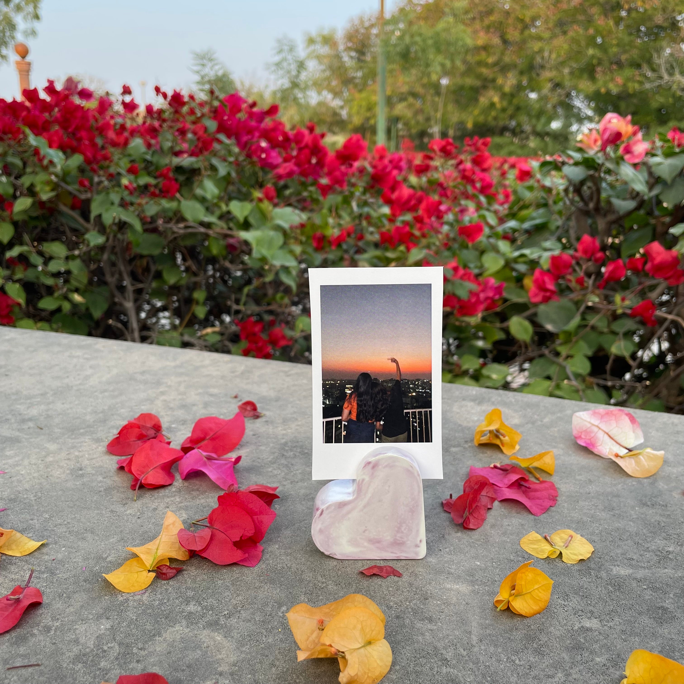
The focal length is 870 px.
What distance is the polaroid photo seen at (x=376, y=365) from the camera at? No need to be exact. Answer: 0.35 m
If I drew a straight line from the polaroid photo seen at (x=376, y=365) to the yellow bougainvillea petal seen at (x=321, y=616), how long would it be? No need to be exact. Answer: 0.10 m
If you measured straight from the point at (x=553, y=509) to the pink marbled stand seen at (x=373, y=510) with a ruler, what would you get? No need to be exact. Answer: 0.09 m
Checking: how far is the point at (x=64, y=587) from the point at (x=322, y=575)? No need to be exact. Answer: 0.10 m
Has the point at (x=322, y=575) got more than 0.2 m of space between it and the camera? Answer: yes
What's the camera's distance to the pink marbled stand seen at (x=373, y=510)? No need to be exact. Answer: 0.34 m
